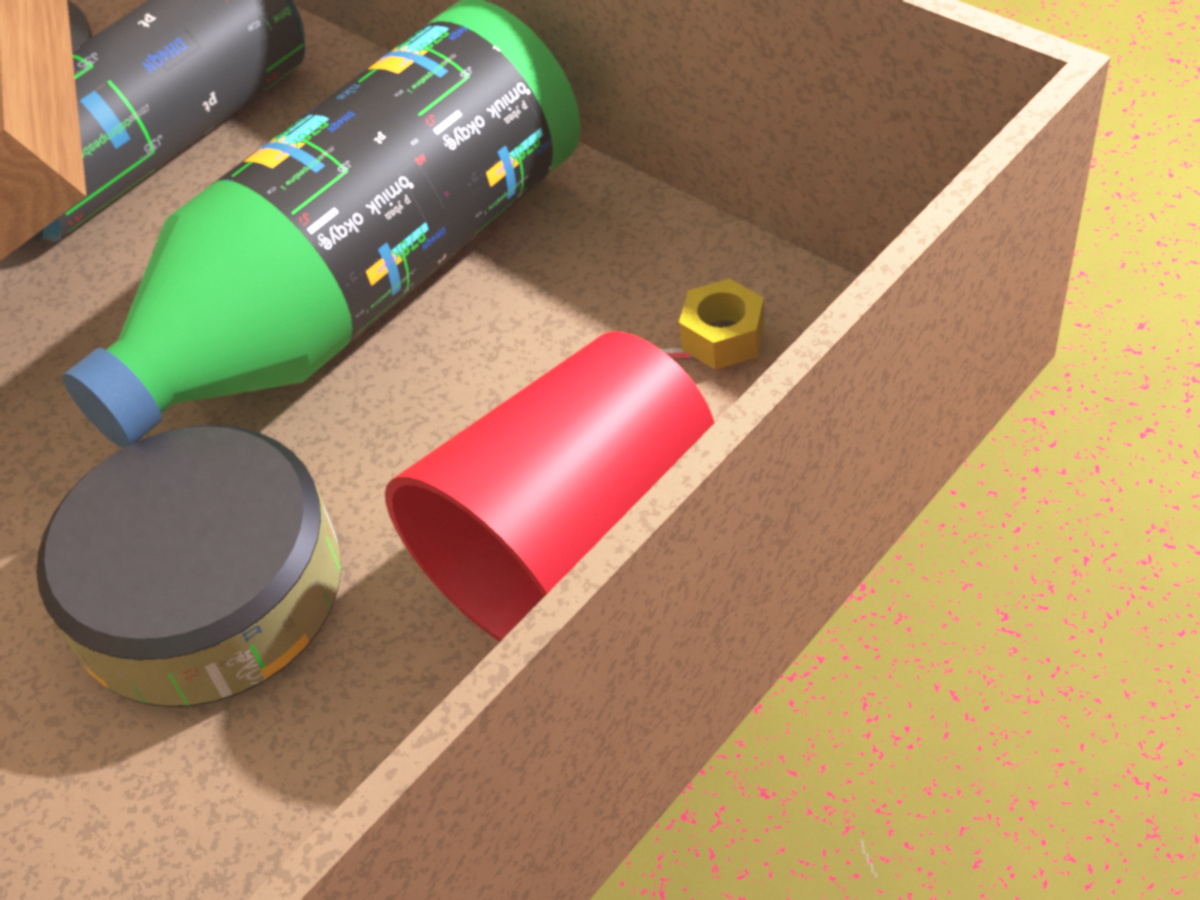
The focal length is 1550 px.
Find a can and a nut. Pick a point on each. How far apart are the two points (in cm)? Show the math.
Can: at (190, 565), depth ≈ 44.7 cm
Nut: at (720, 308), depth ≈ 52.6 cm
Difference in the image plane ≈ 17.8 cm
Depth difference = 52.6 - 44.7 = 7.9 cm
Distance = sqrt(difference in the image plane^2 + depth difference^2) = sqrt(17.8^2 + 7.9^2) = 19.5 cm
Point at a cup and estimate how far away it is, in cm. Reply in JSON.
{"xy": [545, 477], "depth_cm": 41.8}
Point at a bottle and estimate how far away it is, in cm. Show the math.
Pixel: (335, 219)
Opposite edges: (83, 413), (555, 59)
Apparent size = sqrt((555 - 83)^2 + (413 - 59)^2) = 590 px
Actual size ≈ 19.8 cm
Depth = focal length * actual size / apparent size = 1550 * 19.8 / 590 = 52.0 cm
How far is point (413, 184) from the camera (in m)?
0.507
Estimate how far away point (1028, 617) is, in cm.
45.2
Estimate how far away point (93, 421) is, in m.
0.495
